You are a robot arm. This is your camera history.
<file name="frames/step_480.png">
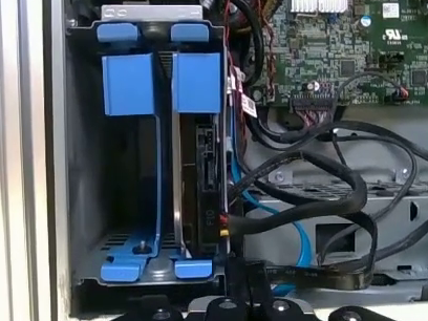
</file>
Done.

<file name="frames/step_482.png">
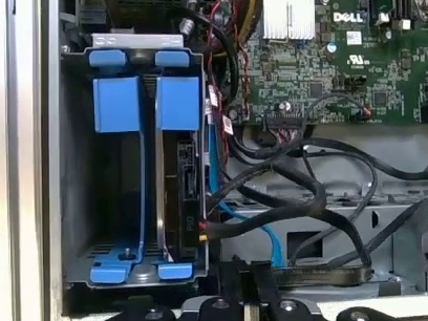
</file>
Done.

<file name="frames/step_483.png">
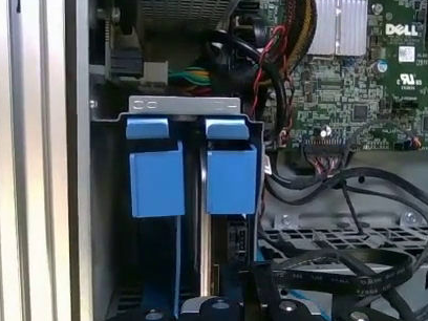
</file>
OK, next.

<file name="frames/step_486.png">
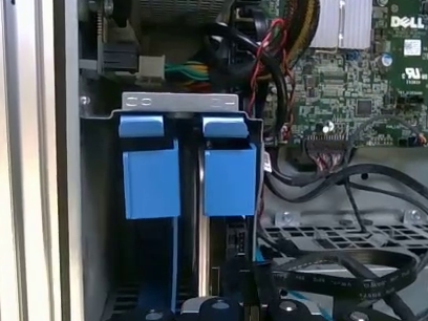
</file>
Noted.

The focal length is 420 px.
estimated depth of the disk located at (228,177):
16.1 cm
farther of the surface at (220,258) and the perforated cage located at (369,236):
the perforated cage located at (369,236)
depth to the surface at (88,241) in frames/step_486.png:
16.6 cm
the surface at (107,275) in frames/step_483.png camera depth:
21.6 cm
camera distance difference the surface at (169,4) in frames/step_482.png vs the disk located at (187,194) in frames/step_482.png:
8.4 cm
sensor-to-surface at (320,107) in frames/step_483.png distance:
31.0 cm
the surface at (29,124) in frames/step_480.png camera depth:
33.0 cm
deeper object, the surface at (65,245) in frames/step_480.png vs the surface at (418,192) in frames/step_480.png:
the surface at (418,192) in frames/step_480.png
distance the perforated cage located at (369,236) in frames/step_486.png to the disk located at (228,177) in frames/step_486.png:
18.0 cm
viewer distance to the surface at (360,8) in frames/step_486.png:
29.1 cm
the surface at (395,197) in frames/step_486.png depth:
33.1 cm
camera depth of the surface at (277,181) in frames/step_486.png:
31.2 cm
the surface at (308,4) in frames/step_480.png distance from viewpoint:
31.5 cm
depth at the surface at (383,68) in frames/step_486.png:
30.4 cm
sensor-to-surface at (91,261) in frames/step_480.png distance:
19.3 cm
